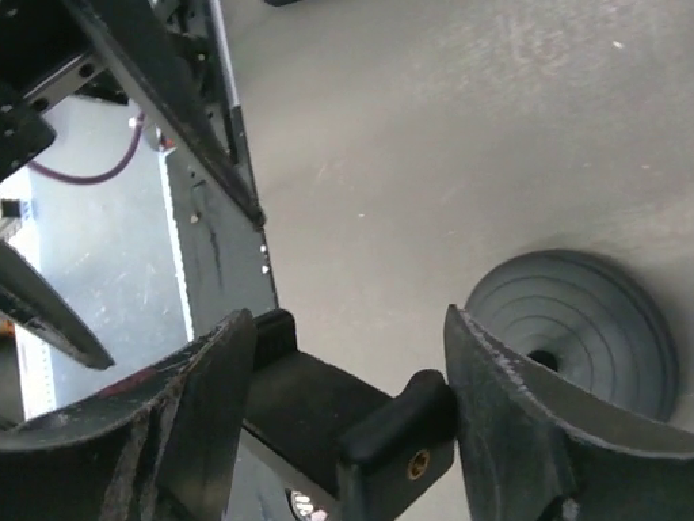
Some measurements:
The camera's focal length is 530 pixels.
Question: Which is closer to where the photo was taken from, pixel 464,368 or pixel 410,111?
Answer: Pixel 464,368, by the look of it.

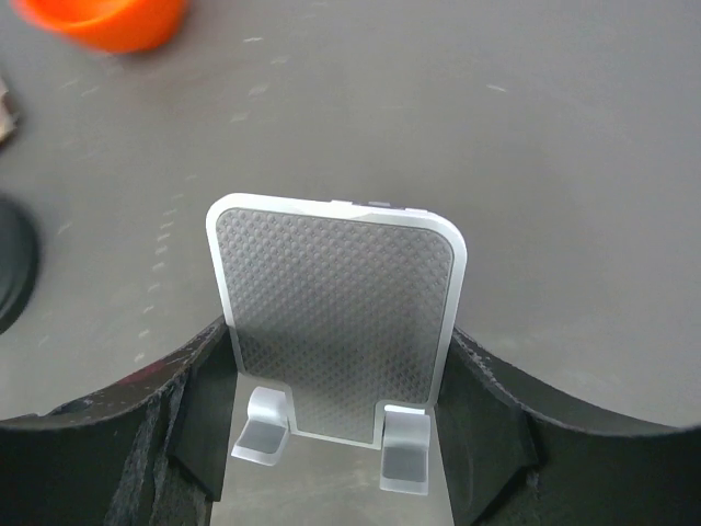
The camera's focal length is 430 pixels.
Question: Which is closer to where the photo was taken from, pixel 186,452 or pixel 443,445?
Answer: Pixel 186,452, by the look of it.

